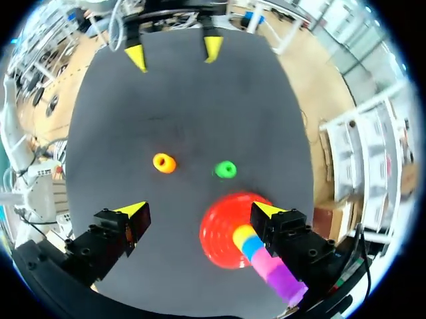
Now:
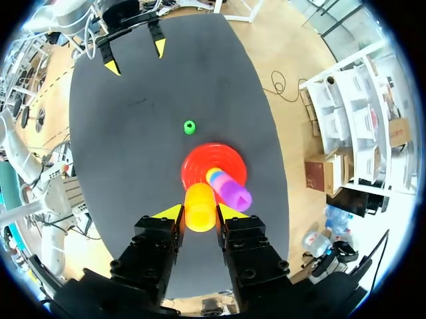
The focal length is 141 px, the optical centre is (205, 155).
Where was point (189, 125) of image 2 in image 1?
[228, 168]
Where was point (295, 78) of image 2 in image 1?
[316, 119]
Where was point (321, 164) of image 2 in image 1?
[331, 212]
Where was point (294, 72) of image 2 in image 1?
[316, 111]
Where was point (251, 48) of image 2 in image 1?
hidden
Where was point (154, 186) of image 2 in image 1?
[162, 232]
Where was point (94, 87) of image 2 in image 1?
[109, 84]
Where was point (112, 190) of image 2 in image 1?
hidden
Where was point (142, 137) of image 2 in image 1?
hidden
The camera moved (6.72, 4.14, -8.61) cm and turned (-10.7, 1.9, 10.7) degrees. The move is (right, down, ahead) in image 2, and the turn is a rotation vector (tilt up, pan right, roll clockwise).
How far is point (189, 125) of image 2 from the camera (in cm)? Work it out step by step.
Match in image 1: (228, 168)
Lens distortion: small
Corrected for the turn = (228, 168) rotated by (10.7, -1.9, -10.7) degrees = (223, 138)
Shift in x = 223 - 189 = 34 px
Pixels from centre = 223 - 205 = 18 px
Depth = (focal length * move right - pixels from centre * move ahead) / shift = (141 * 6.72 - 18 * (-8.61)) / 34 = (947.52 - (-154.98)) / 34 = 1102.5 / 34 = 32.4 cm
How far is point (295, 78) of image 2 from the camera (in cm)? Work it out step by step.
Match in image 1: (316, 119)
Lens distortion: too large to triangulate
Depth by eye ~ 113.4 cm
